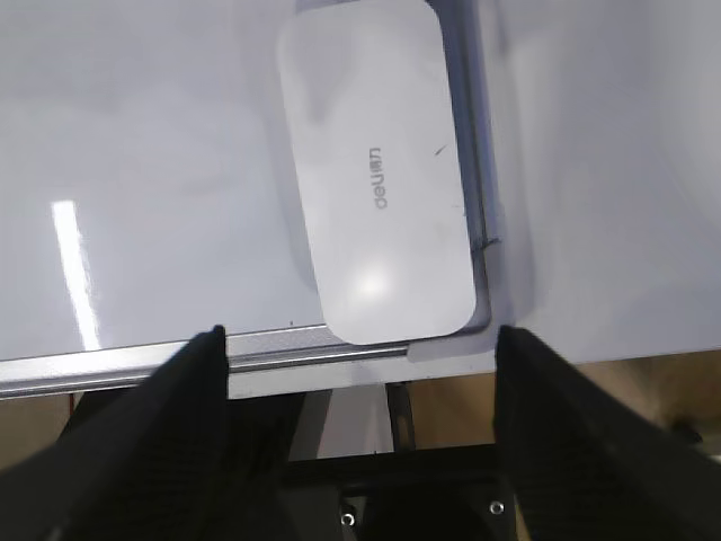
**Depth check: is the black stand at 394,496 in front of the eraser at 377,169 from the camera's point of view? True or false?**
false

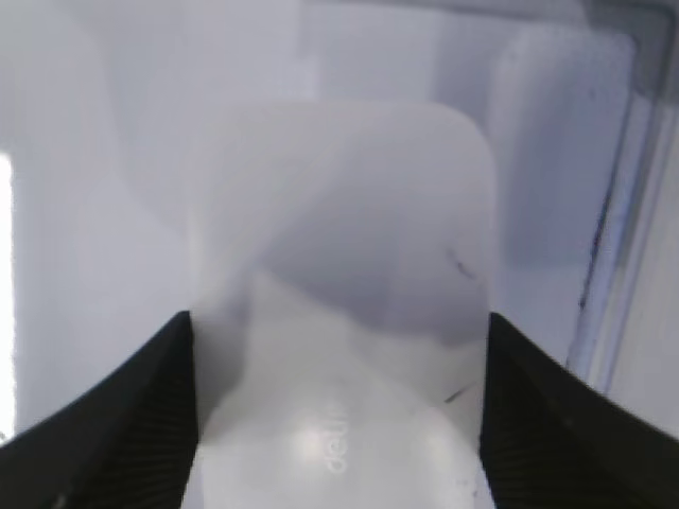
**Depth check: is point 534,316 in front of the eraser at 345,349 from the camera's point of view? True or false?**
false

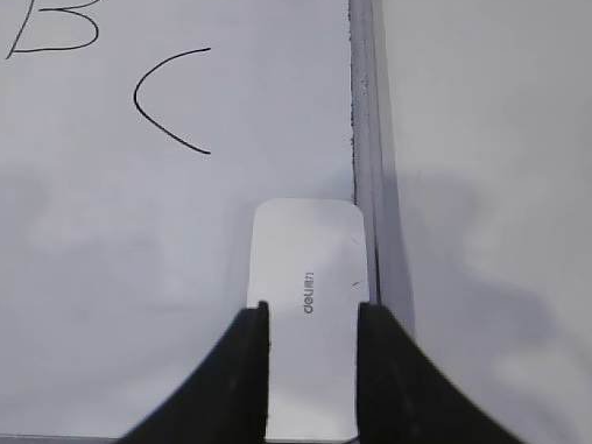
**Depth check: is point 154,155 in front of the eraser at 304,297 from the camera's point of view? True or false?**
false

